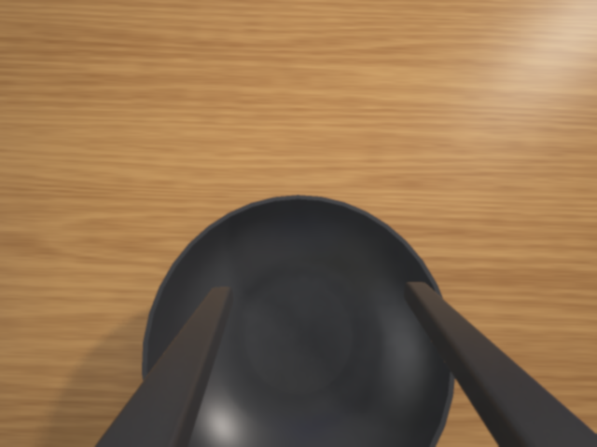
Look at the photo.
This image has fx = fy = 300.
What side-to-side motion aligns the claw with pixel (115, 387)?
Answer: 13.6 cm left
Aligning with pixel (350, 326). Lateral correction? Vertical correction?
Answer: 3.2 cm right, 7.9 cm down
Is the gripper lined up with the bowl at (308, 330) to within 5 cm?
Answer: nope
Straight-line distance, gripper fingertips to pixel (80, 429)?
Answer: 21.0 cm
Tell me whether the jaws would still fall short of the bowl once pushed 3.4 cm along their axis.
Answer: yep
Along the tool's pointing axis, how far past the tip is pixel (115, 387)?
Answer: 6.2 cm
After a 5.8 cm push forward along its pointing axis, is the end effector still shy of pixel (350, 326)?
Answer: yep
